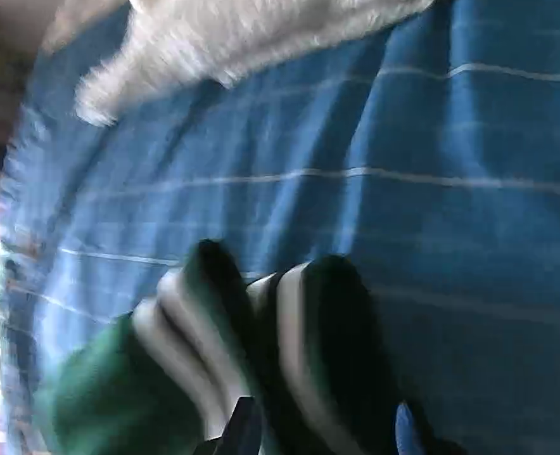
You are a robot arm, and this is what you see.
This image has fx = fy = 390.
Looking through the camera, point (447, 255) is about 18 centimetres away.
Depth-wise, point (386, 97) exceeds point (524, 324) by 7 centimetres.
Point (207, 228) has a depth from the camera of 29 centimetres.
The vector from point (207, 228) to point (462, 353) has a length of 20 centimetres.
From the viewpoint of this photo, point (462, 353) is 17 centimetres away.
The estimated distance from point (447, 255) to point (386, 97) is 10 centimetres.
The direct distance between point (180, 192) and point (40, 199) works out to 36 centimetres.
The camera's distance to point (180, 192) comes out to 32 centimetres.
